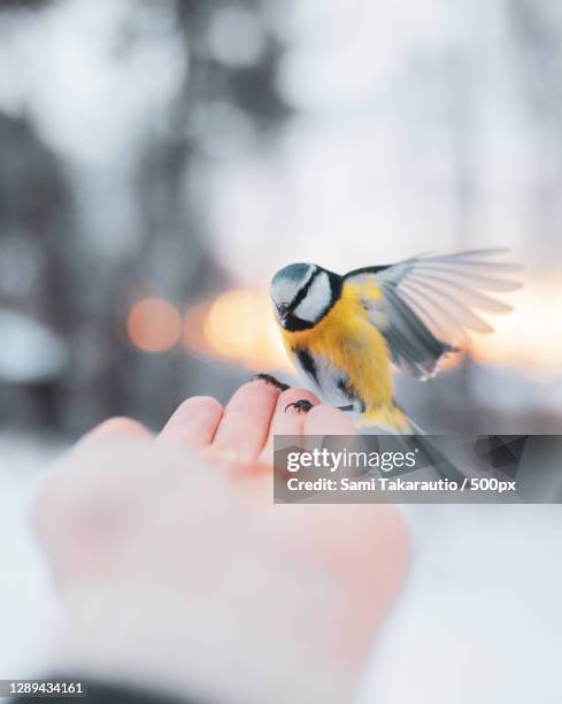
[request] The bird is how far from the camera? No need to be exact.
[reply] 14 inches.
